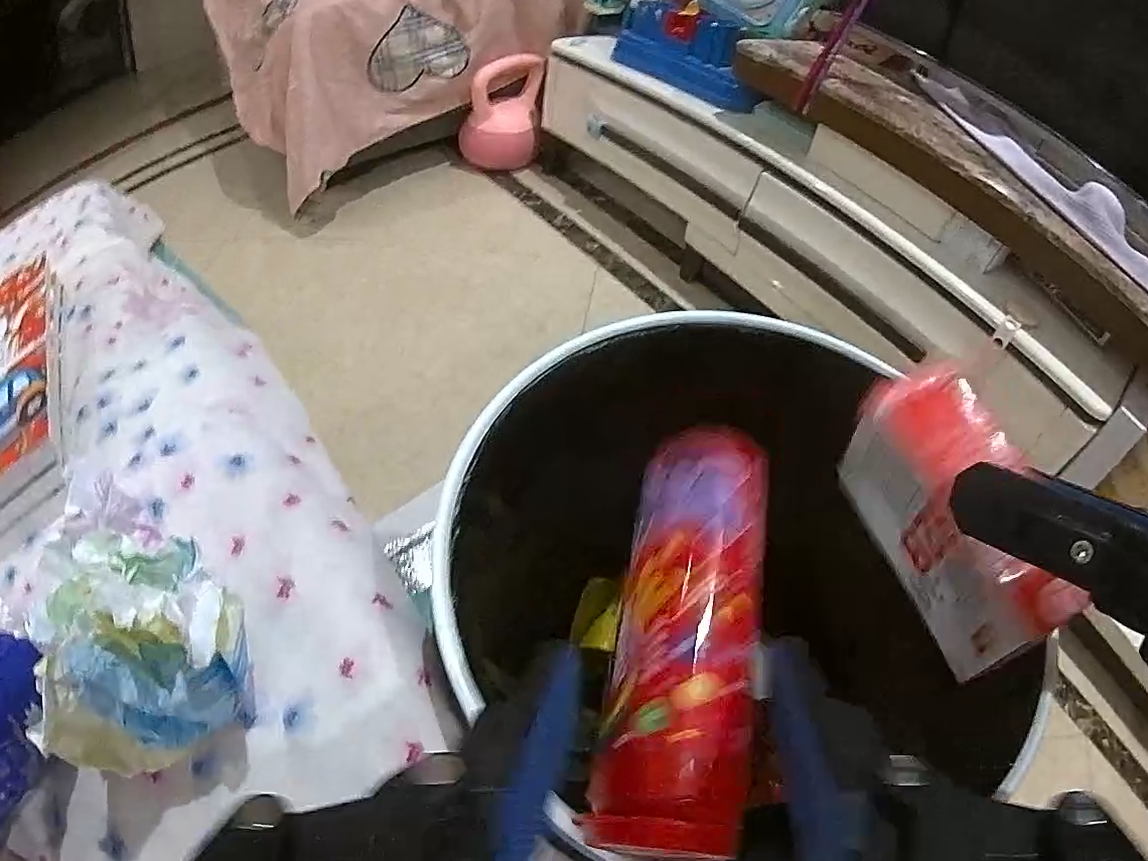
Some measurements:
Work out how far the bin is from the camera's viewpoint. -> roughly 0.186m
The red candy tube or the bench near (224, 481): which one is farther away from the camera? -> the bench
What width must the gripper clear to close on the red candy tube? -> roughly 0.025m
